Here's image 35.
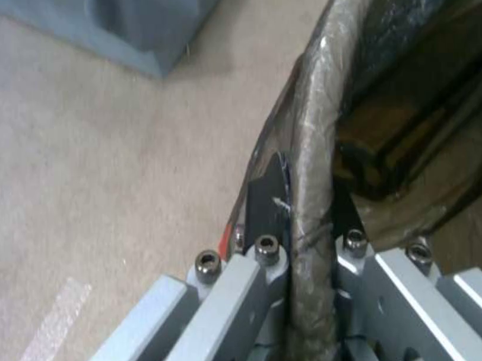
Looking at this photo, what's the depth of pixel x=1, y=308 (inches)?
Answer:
18.3
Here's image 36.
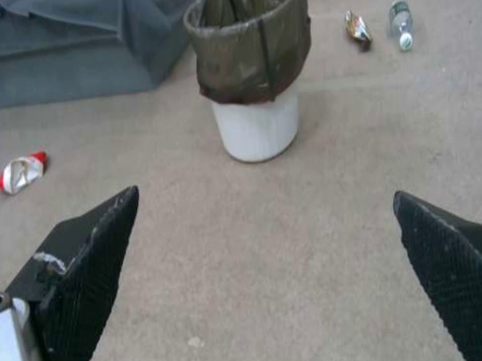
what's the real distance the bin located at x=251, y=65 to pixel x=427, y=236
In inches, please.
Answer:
21.4
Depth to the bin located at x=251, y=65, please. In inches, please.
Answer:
24.0
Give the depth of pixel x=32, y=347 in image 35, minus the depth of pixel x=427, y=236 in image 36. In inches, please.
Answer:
13.2
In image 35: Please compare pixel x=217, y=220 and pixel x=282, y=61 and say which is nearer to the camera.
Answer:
pixel x=217, y=220
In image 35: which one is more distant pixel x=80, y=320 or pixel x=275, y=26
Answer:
pixel x=275, y=26
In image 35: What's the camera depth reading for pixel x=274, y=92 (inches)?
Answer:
23.4
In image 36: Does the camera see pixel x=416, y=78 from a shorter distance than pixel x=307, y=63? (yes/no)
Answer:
yes
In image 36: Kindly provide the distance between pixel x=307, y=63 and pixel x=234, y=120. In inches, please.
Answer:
16.3
